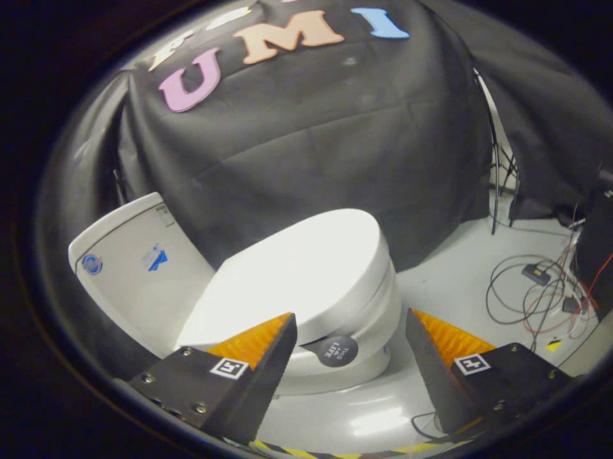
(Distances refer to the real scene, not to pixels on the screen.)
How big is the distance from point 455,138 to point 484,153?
0.650 ft

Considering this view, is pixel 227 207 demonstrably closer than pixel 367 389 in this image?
No

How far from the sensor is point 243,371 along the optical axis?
2.58 inches

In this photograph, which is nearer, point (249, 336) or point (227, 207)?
point (249, 336)

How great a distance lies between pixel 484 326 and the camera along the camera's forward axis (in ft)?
1.263

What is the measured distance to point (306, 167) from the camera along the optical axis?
67.6 centimetres

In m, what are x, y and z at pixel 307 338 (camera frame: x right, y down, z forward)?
(-0.004, 0.108, 0.159)

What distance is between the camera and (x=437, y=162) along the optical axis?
598 mm

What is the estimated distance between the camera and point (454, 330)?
8.5 centimetres

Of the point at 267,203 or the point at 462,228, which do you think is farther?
the point at 462,228

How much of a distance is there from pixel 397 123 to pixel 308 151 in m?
0.315

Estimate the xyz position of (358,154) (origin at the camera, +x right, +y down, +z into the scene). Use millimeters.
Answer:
(159, -284, 629)

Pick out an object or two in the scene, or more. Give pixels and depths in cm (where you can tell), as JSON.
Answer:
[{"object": "dark equipment box", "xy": [609, 255]}, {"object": "thin metal stand", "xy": [497, 166], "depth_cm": 57.1}, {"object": "white tank", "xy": [130, 268]}, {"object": "pale floor", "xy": [462, 281], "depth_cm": 58.2}]

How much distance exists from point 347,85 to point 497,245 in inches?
37.10

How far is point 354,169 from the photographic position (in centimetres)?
65.2

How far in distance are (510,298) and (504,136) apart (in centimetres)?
81.7

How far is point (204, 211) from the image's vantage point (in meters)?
0.775

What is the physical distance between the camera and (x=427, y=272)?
0.719m
